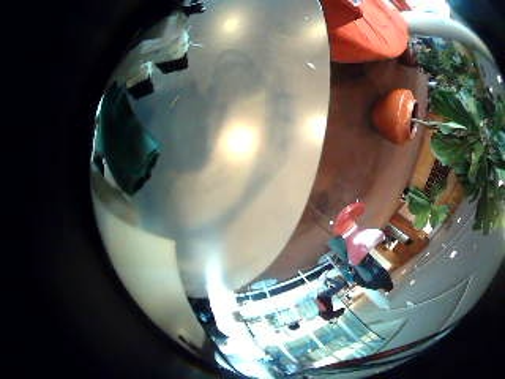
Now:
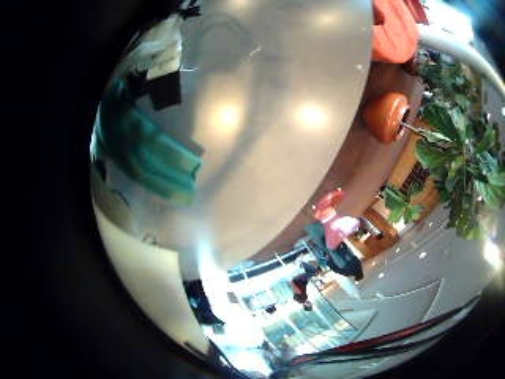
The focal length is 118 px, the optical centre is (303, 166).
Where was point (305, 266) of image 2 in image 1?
[330, 281]
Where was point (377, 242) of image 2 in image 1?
[407, 248]
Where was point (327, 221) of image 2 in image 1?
[348, 235]
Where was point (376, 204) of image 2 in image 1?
[401, 209]
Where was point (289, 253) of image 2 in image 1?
[313, 270]
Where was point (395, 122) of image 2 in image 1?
[405, 120]
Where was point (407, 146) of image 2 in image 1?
[424, 142]
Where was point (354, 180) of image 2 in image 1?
[373, 189]
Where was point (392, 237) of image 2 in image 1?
[421, 241]
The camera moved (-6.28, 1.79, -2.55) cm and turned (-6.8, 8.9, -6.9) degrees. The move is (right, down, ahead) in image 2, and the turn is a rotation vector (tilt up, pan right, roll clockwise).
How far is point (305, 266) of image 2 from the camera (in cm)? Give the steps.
Match in image 1: (330, 281)
Lens distortion: too large to triangulate
Estimated depth ≈ 201.8 cm
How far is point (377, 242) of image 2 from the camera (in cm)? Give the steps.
Match in image 1: (407, 248)
Lens distortion: too large to triangulate
Estimated depth ≈ 539.4 cm
